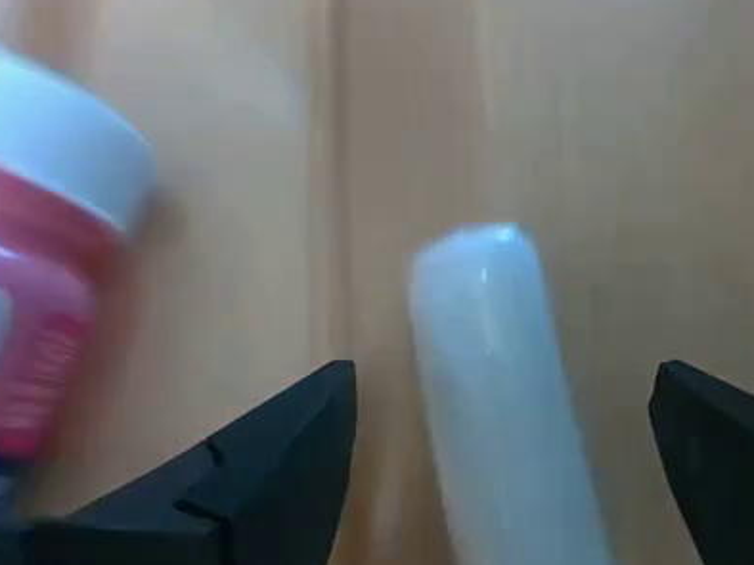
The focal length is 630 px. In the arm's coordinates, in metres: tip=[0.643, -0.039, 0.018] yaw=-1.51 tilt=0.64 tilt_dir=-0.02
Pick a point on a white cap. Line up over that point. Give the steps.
White cap: pixel (20, 129)
Going straight down, the gripper lands at: (516, 402)
Offset right in the image ≈ -0.081 m
Offset up in the image ≈ 0.039 m
Image right, in the arm's axes = (cos(yaw), sin(yaw)) = (cos(-1.51), sin(-1.51)) = (0.061, -0.998)
Image up, in the arm's axes = (-sin(yaw), cos(yaw)) = (0.998, 0.061)
Move = offset right × image right + offset up × image up = -0.081 × (0.061, -0.998) + 0.039 × (0.998, 0.061) = (0.034, 0.083) m
New position = tip + move = (0.643, -0.039) + (0.034, 0.083) = (0.677, 0.044) m
Distance to move = √(0.034² + 0.083²) = 0.090 m
Lined up already (within 0.02 m)? 0.090 ≥ 0.02, so no
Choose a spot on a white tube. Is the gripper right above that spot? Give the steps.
White tube: pixel (492, 406)
Going straight down, the gripper lands at: (516, 402)
Offset right in the image ≈ -0.004 m
Offset up in the image ≈ -0.001 m
Image right, in the arm's axes = (cos(yaw), sin(yaw)) = (cos(-1.51), sin(-1.51)) = (0.061, -0.998)
Image up, in the arm's axes = (-sin(yaw), cos(yaw)) = (0.998, 0.061)
Move = offset right × image right + offset up × image up = -0.004 × (0.061, -0.998) + (-0.001) × (0.998, 0.061) = (-0.001, 0.004) m
New position = tip + move = (0.643, -0.039) + (-0.001, 0.004) = (0.642, -0.035) m
Distance to move = √((-0.001)² + 0.004²) = 0.004 m
Lined up (within 0.02 m)? 0.004 < 0.02, so yes
